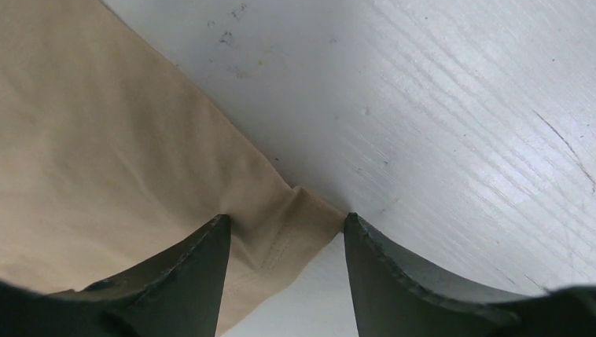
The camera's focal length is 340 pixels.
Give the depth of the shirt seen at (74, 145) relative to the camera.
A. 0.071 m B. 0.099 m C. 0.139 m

C

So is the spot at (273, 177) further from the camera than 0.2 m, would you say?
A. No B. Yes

A

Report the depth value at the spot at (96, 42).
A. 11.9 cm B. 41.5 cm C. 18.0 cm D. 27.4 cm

A

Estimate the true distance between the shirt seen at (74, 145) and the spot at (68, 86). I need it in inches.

1.0 in

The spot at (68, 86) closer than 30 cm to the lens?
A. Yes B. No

A

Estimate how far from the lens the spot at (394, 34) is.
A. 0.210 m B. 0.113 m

B

